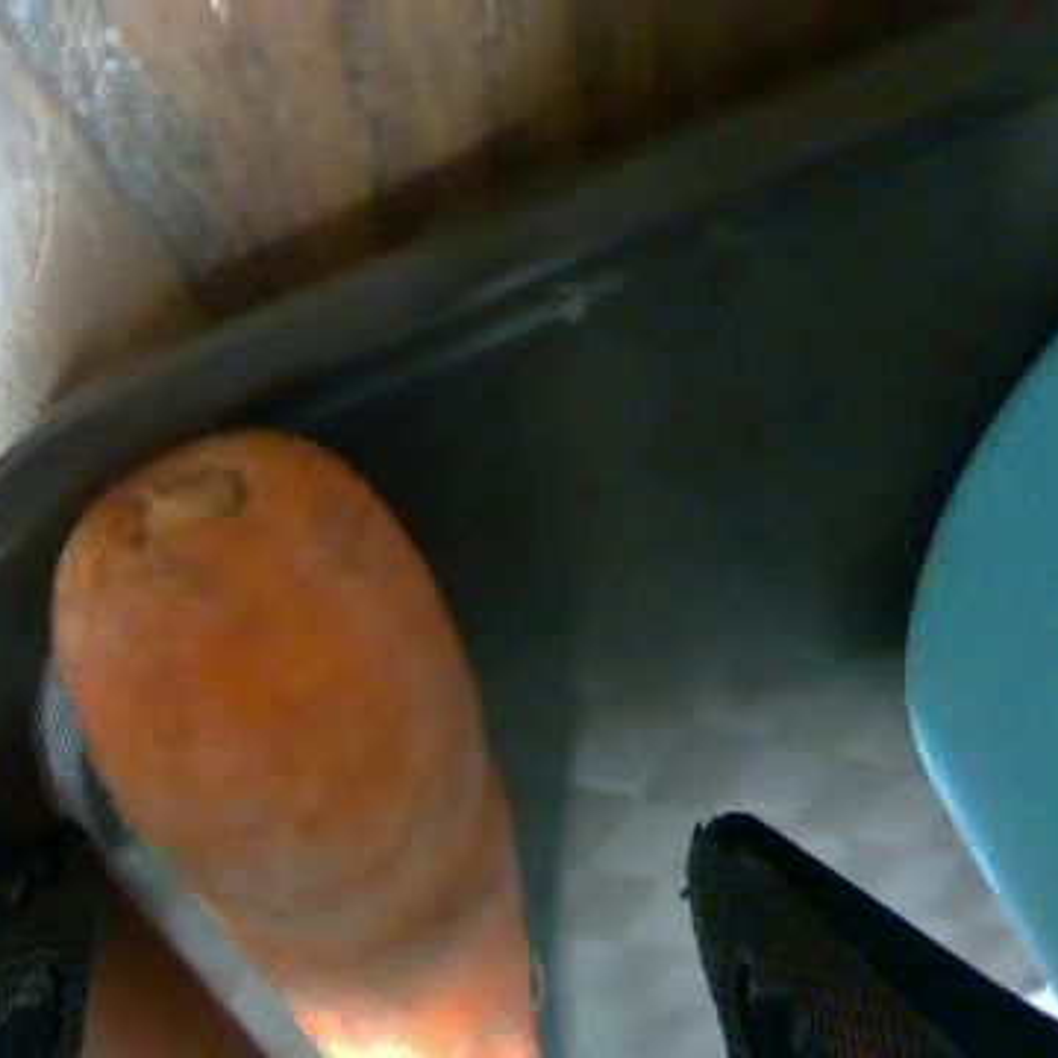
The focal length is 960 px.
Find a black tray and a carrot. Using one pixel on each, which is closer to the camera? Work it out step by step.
Black tray: at (659, 383), depth ≈ 8.8 cm
Carrot: at (260, 656), depth ≈ 6.7 cm
Depths: 6.7 < 8.8
Answer: carrot
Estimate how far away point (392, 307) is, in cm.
7.6
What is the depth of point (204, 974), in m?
0.111
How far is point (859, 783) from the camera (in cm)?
12.6
